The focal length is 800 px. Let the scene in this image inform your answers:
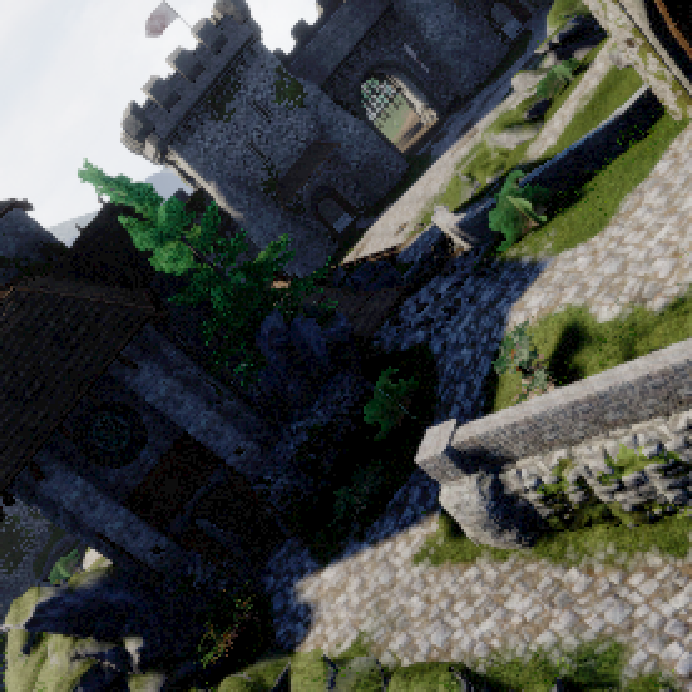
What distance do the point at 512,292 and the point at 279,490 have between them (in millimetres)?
8985

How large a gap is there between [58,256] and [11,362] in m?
12.8

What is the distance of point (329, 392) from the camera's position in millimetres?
23976

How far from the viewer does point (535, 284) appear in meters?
19.3

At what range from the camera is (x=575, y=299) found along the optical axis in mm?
17392

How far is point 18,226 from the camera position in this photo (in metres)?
33.8

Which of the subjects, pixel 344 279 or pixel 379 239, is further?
pixel 379 239

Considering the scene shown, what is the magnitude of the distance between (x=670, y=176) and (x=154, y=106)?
46101 mm

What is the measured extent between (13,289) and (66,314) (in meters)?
1.84

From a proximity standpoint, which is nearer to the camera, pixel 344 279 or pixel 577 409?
pixel 577 409

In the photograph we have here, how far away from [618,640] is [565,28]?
27678 mm

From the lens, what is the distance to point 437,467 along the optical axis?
1743cm

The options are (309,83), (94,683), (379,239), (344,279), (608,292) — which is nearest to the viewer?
(608,292)

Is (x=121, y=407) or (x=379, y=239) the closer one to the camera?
(x=121, y=407)

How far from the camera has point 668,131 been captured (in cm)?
1955

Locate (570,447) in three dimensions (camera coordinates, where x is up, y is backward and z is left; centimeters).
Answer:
(-207, -1570, -442)

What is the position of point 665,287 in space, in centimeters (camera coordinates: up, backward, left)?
(102, -1521, -595)

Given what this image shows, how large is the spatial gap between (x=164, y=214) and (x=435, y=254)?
9.07 m

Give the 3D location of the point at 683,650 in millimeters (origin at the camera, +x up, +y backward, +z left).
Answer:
(-5362, -13517, -5893)

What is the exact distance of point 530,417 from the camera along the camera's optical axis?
15537 mm

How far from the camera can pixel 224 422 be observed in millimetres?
23266

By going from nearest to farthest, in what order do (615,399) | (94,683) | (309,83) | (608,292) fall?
(615,399) → (608,292) → (94,683) → (309,83)

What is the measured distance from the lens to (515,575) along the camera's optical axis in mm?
17001
